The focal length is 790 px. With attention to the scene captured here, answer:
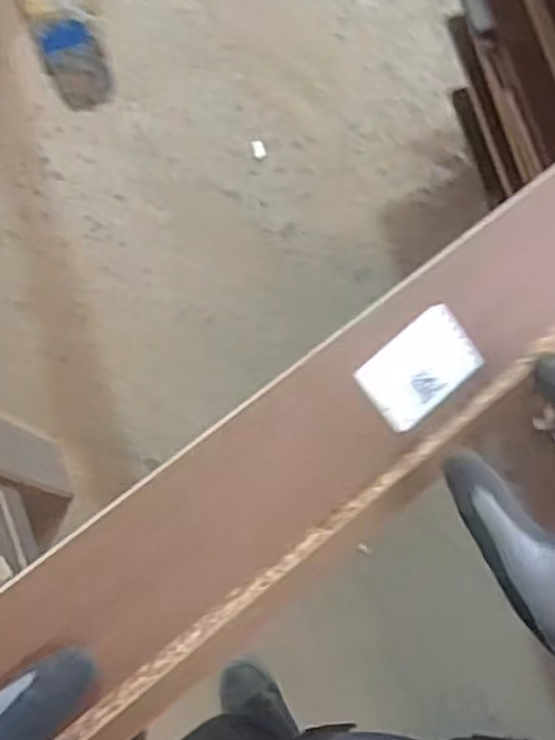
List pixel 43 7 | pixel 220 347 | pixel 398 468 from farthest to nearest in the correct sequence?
pixel 220 347 > pixel 43 7 > pixel 398 468

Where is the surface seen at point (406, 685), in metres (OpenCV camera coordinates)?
(0.233, 0.569, 1.364)

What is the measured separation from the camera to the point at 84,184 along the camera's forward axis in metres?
1.70

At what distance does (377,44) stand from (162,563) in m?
1.66

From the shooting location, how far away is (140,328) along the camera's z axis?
159.0 cm

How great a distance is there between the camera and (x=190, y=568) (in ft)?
1.25

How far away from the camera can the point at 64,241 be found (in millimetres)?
1664

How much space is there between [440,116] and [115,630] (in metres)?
1.49

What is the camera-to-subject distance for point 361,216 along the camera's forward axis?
165.2 centimetres

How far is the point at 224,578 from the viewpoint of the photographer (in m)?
0.39

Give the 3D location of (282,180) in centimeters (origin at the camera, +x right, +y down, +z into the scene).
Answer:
(1.3, -38.8, 169.2)

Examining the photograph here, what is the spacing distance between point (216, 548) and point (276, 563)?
32 mm

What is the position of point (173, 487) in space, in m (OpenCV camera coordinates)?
(-0.050, 0.057, 0.382)

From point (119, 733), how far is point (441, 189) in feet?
4.65

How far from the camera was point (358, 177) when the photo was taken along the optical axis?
1.67 meters

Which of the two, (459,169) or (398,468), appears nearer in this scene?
(398,468)

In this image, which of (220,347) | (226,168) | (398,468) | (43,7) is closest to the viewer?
(398,468)

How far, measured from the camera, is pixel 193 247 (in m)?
1.65

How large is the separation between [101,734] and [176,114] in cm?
153.4

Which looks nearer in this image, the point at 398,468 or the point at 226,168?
the point at 398,468

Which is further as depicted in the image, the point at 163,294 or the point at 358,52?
the point at 358,52

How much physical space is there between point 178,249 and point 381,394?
4.239 feet

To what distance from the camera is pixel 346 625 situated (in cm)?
139.0
